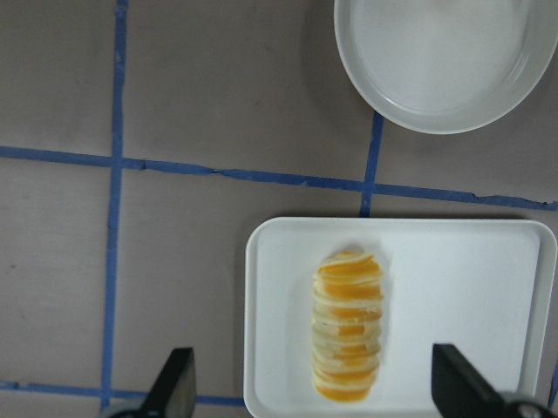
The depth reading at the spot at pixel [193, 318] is 15.8 inches.
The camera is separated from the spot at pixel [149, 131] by 14.4 inches.
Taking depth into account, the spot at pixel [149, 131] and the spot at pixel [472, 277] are 13.4 inches apart.
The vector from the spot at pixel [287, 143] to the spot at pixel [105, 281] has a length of 8.6 inches.
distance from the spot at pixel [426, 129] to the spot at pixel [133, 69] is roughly 10.3 inches
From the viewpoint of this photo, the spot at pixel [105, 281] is 15.4 inches away.
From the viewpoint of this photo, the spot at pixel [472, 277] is 15.9 inches away.
